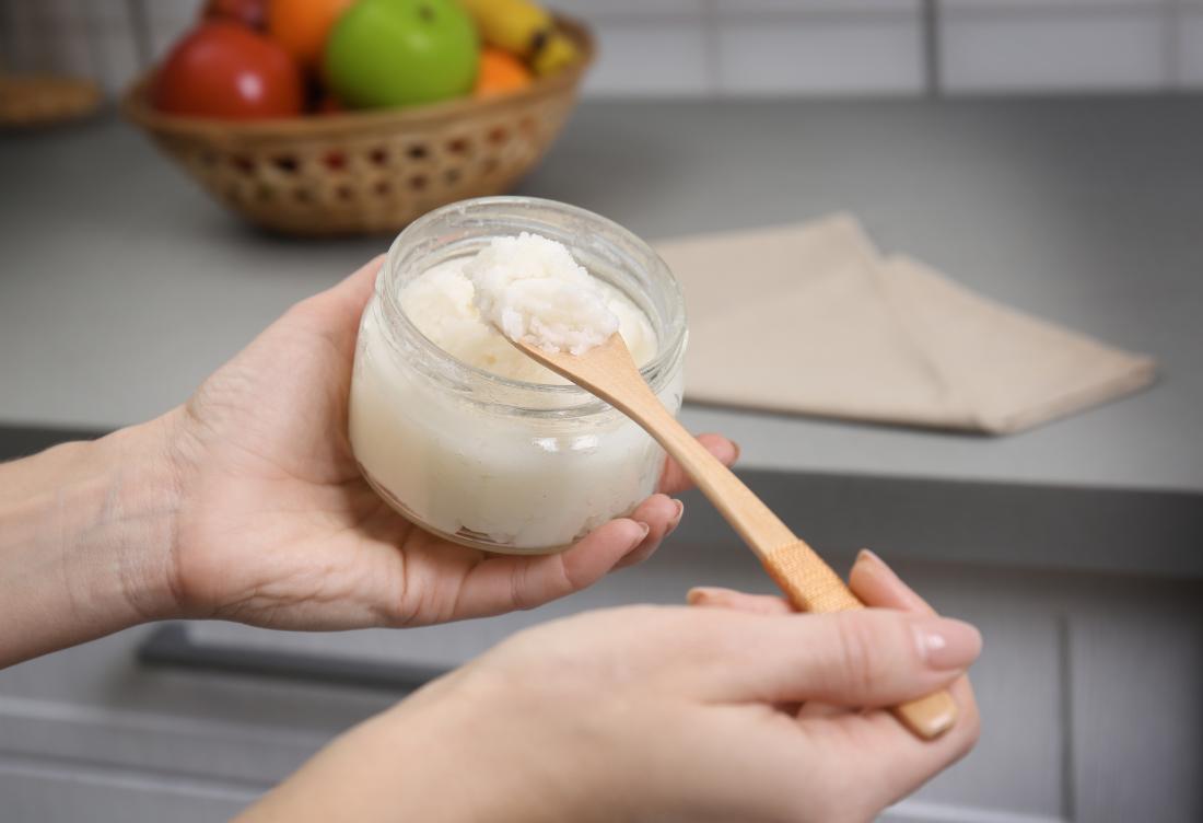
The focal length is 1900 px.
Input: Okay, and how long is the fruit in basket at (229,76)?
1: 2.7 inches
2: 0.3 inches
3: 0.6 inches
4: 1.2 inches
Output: 1
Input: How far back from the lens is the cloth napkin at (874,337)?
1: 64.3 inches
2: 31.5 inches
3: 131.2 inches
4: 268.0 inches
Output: 2
